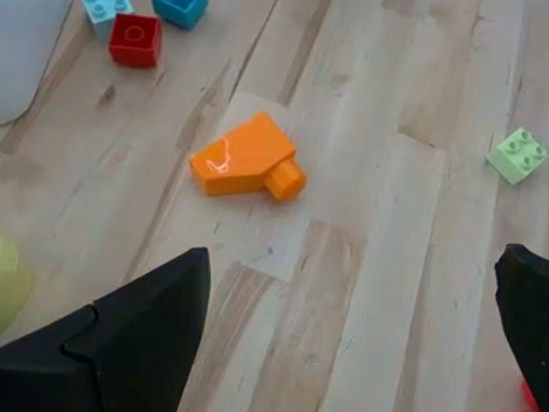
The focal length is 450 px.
To fit around the small bright-green studded plastic brick near column 519, row 154, the fingers should spread 38 mm.
In this image, the depth of the small bright-green studded plastic brick near column 519, row 154 is roughly 347 mm.
